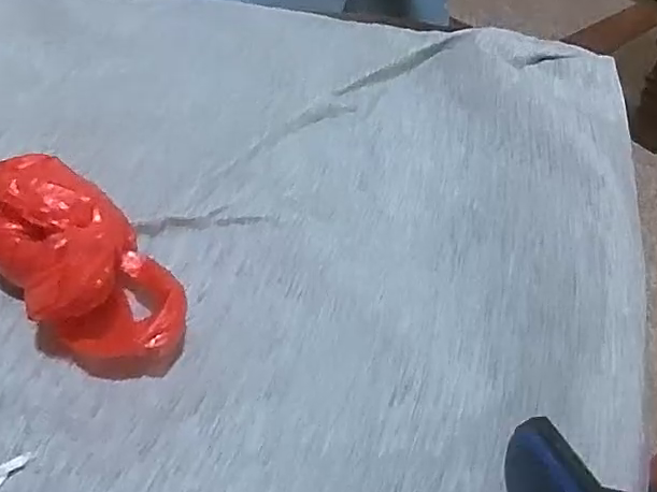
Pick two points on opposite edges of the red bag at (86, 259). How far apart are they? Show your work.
Actual size ≈ 4.5 cm
Opposite edges: (26, 308), (131, 225)
Size in the image = sqrt((131 - 26)^2 + (308 - 225)^2) = 134 px
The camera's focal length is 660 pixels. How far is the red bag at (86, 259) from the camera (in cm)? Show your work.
Distance = focal length * actual size / size in the image = 660 * 4.5 / 134 = 22.2 cm
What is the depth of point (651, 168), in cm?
104.4
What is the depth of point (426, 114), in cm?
29.2
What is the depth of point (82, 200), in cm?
21.2
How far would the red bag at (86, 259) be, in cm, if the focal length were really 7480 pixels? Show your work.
Distance = focal length * actual size / size in the image = 7480 * 4.5 / 134 = 251.2 cm
